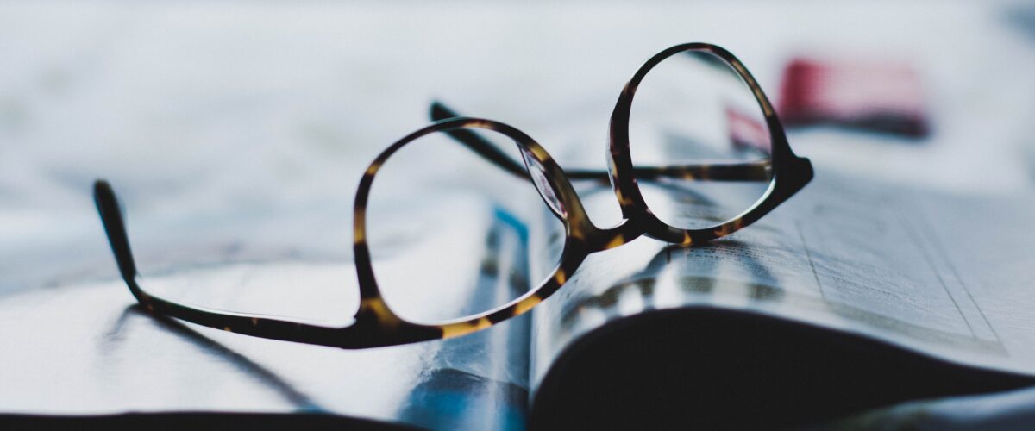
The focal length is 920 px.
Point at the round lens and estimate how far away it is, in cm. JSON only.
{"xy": [457, 227], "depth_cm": 24.6}
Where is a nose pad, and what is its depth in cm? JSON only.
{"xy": [543, 184], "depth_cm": 19.5}
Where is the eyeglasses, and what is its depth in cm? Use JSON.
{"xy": [642, 188], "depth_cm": 21.9}
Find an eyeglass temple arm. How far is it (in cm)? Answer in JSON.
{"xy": [604, 175], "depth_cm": 24.7}
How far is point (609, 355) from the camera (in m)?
0.160
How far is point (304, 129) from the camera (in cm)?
35.8
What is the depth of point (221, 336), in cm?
18.1
